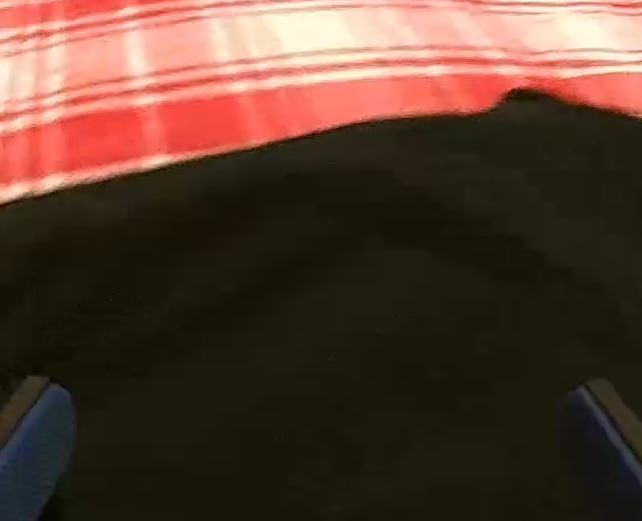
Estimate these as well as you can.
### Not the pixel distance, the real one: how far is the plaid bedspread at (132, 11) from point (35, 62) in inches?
2.4

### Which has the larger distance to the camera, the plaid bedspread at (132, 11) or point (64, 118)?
plaid bedspread at (132, 11)

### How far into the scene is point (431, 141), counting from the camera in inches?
7.5

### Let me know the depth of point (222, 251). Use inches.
6.4

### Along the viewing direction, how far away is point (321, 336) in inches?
6.1

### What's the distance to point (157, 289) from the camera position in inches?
6.1

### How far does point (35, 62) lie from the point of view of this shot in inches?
10.0

